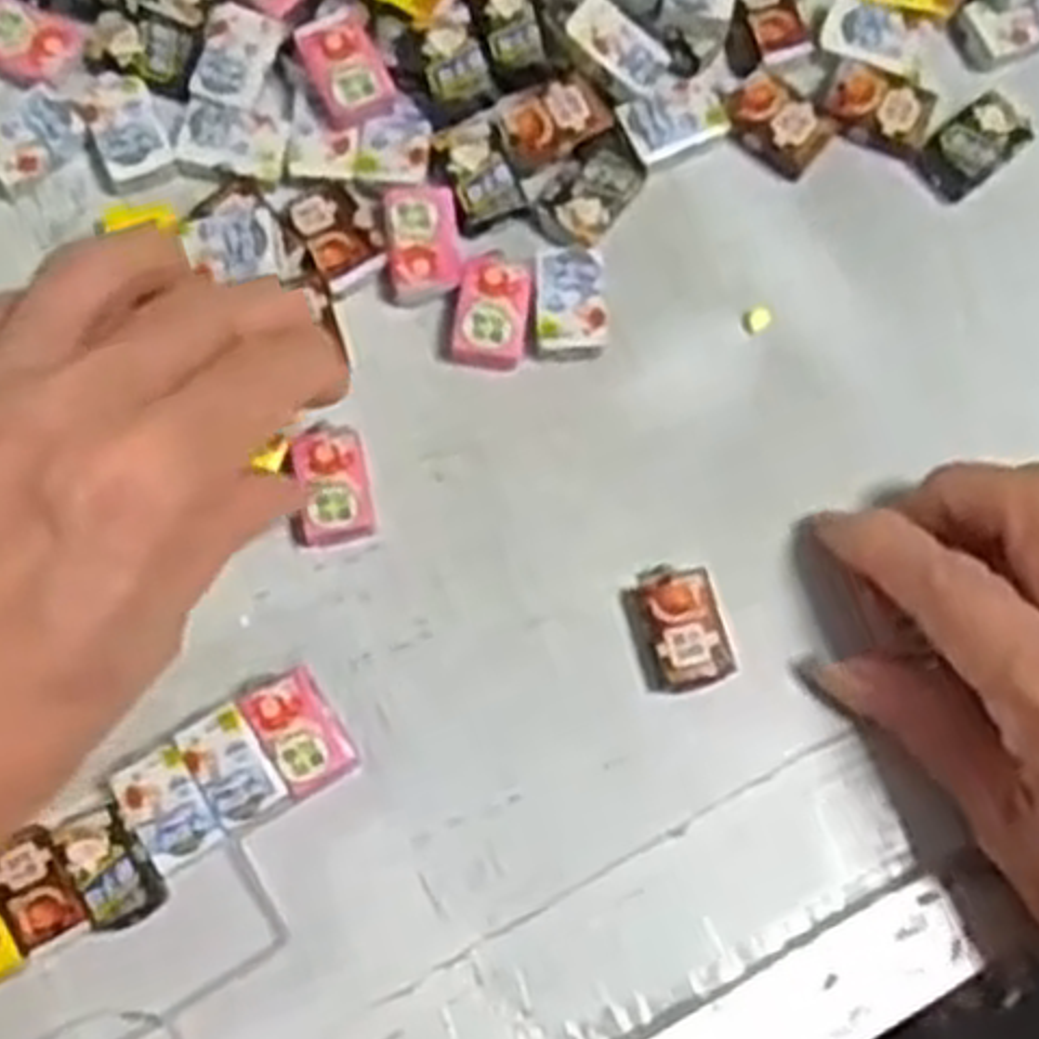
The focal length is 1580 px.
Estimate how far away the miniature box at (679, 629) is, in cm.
36.3
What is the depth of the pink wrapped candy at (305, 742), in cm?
35.7
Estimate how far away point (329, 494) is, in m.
0.367
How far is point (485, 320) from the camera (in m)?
0.376
